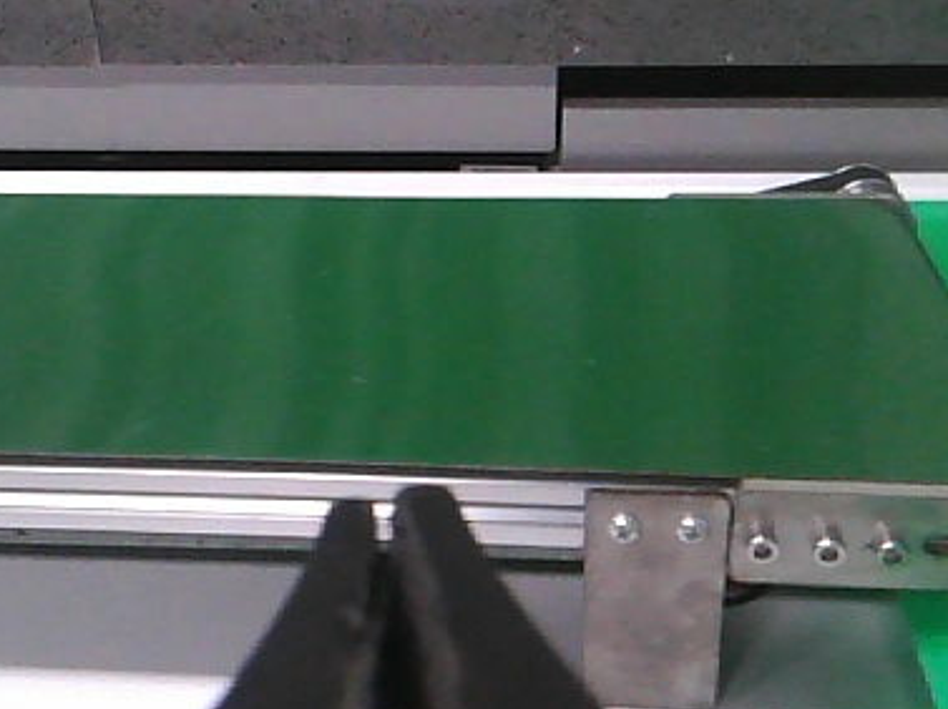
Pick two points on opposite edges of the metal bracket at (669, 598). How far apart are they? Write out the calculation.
Actual span ≈ 3.3 cm
Opposite edges: (587, 598), (722, 598)
Span in the image = 722 - 587 = 135 px
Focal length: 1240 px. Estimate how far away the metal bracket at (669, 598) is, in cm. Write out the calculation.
Distance = focal length * actual span / span in the image = 1240 * 3.3 / 135 = 30.3 cm
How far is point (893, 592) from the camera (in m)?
0.32
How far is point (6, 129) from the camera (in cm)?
64.2
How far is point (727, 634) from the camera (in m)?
0.34
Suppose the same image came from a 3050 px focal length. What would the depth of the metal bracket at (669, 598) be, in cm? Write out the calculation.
Distance = focal length * actual span / span in the image = 3050 * 3.3 / 135 = 74.6 cm
